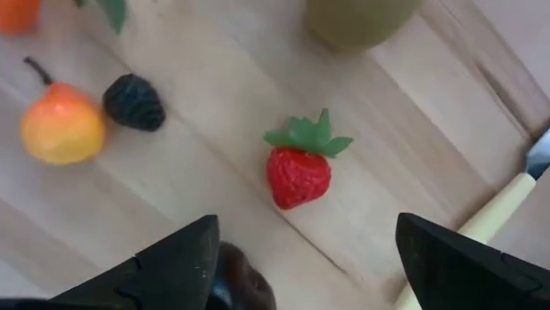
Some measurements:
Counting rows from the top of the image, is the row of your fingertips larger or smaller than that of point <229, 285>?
smaller

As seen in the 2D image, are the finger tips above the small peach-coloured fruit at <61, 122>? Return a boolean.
false

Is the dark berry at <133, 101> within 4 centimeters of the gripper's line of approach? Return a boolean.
false

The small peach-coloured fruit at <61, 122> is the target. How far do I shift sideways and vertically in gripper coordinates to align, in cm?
left 10.2 centimeters, then up 2.9 centimeters

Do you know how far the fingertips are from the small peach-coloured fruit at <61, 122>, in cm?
11.2 centimeters

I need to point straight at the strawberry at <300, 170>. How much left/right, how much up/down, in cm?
left 0.4 centimeters, then up 0.6 centimeters

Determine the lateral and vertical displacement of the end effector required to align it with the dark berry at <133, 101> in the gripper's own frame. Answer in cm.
left 7.6 centimeters, then up 3.6 centimeters

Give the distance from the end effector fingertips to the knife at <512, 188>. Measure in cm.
14.3 centimeters

